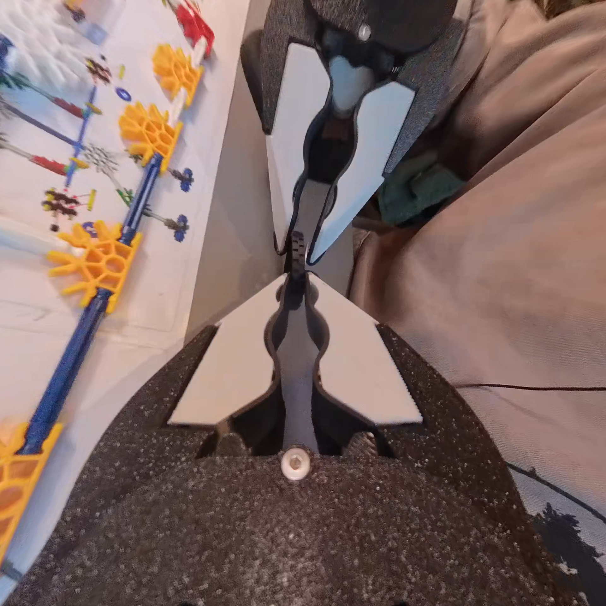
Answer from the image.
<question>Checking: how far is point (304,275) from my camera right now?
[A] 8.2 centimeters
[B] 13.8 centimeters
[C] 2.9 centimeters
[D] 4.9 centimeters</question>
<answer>[B]</answer>
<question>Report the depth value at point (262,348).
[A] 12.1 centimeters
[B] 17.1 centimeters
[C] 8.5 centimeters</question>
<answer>[C]</answer>
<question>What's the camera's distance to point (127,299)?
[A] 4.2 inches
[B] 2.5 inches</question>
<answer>[A]</answer>
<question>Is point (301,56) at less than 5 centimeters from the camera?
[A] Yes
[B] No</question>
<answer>[B]</answer>
